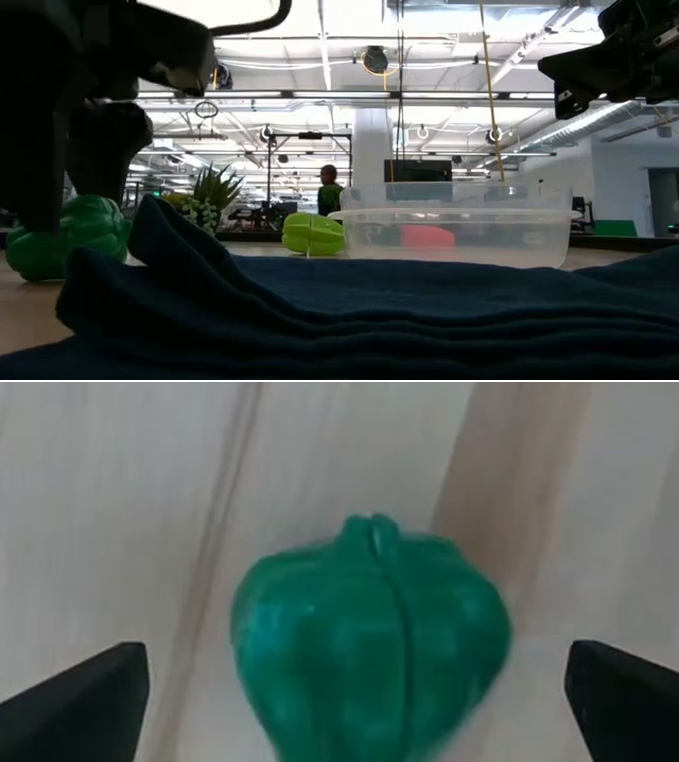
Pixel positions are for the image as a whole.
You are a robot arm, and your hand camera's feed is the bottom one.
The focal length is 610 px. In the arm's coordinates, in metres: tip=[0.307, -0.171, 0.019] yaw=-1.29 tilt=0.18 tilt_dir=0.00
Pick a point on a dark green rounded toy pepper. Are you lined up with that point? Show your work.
Dark green rounded toy pepper: pixel (372, 669)
Spot straight below the gripper: (364, 671)
Gap right in the picture ≈ 0.001 m
Gap up in the picture ≈ 0.001 m
Picture right, in the arm's axes = (cos(yaw), sin(yaw)) = (cos(-1.29), sin(-1.29)) = (0.277, -0.961)
Picture up, in the arm's axes = (-sin(yaw), cos(yaw)) = (0.961, 0.277)
Move = gap right * picture right + gap up * picture up = 0.001 * (0.277, -0.961) + 0.001 * (0.961, 0.277) = (0.001, -0.001) m
Goal = tip + move = (0.307, -0.171) + (0.001, -0.001) = (0.308, -0.172) m
Length of the move = sqrt(0.001^2 + (-0.001)^2) = 0.001 m
Lined up (within 0.02 m)? 0.001 < 0.02, so yes
